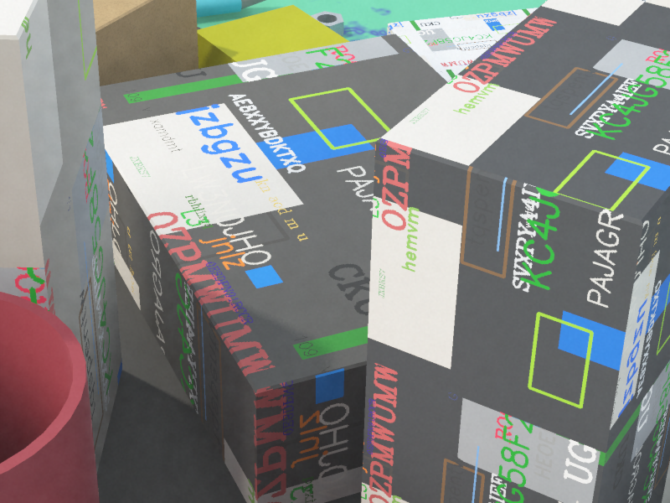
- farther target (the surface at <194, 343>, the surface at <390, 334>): the surface at <194, 343>
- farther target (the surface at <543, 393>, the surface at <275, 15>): the surface at <275, 15>
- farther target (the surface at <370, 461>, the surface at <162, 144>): the surface at <162, 144>
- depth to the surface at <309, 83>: 587 mm
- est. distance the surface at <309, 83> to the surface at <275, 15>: 117 mm
